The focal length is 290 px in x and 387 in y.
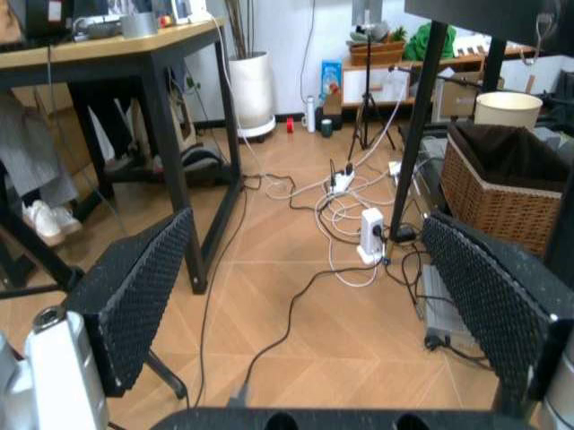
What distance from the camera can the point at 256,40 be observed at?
8.024 ft

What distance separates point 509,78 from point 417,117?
1.784 metres

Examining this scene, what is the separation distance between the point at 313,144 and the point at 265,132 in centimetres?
39.3

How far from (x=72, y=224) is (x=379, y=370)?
1.538 m

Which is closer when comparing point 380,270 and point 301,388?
point 301,388

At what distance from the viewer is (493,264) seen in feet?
0.279

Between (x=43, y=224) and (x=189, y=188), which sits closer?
(x=43, y=224)

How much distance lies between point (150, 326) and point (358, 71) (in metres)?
2.274

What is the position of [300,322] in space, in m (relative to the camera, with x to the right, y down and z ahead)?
(0.054, 0.289, 1.046)

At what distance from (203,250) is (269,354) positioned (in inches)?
19.77

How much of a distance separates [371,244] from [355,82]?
129.1 cm

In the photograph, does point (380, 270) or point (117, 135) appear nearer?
point (380, 270)

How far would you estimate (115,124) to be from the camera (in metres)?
1.796

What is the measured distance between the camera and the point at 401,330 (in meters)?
0.980

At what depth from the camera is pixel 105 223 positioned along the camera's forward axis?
169.3cm

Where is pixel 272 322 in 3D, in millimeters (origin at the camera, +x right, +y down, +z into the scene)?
(-50, 295, 1060)

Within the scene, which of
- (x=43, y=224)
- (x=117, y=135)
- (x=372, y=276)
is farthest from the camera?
(x=117, y=135)

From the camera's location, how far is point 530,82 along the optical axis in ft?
6.540

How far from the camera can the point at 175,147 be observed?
98.4cm

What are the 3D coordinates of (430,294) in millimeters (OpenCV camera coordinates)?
(509, 208, 1013)

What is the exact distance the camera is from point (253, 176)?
191.5cm

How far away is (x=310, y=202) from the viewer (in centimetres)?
162.3

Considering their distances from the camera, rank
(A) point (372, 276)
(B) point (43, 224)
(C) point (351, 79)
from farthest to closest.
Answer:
1. (C) point (351, 79)
2. (B) point (43, 224)
3. (A) point (372, 276)
